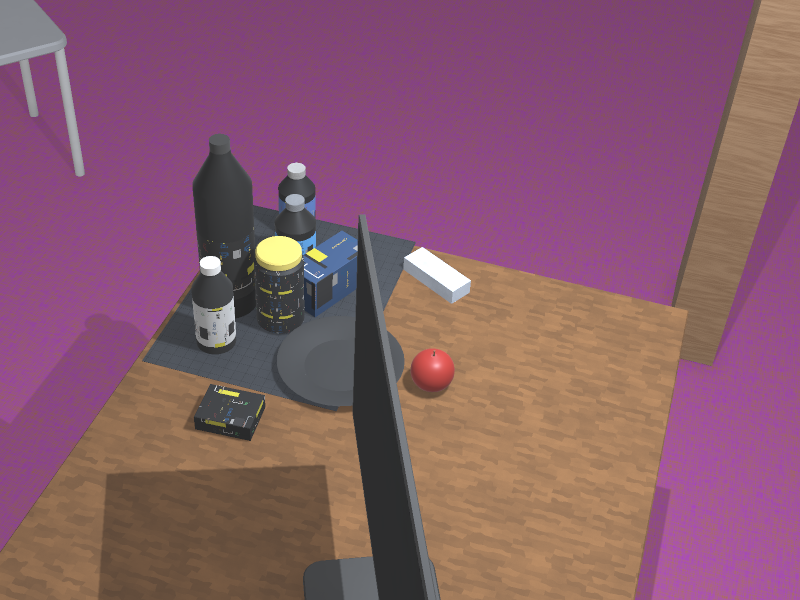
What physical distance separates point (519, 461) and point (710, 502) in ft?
3.89

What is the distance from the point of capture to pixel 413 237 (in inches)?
130.70

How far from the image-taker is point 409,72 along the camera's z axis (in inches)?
158.01

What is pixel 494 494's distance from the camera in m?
1.57

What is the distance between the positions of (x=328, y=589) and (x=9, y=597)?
0.40 metres

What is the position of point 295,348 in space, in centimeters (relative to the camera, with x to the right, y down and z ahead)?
(-16.1, 7.5, 174.9)

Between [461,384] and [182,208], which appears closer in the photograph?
[461,384]

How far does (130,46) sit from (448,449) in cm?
286.4

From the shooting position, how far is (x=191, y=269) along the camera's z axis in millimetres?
3165

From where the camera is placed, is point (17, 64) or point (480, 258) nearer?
point (480, 258)

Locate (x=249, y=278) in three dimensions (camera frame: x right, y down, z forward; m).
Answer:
(-0.235, -0.034, 1.775)

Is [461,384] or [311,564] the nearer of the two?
[311,564]

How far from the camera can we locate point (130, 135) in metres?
3.64

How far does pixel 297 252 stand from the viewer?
1.71 m

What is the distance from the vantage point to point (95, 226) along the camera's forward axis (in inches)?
129.38

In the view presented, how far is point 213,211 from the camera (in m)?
1.67

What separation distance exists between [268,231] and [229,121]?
6.037 feet
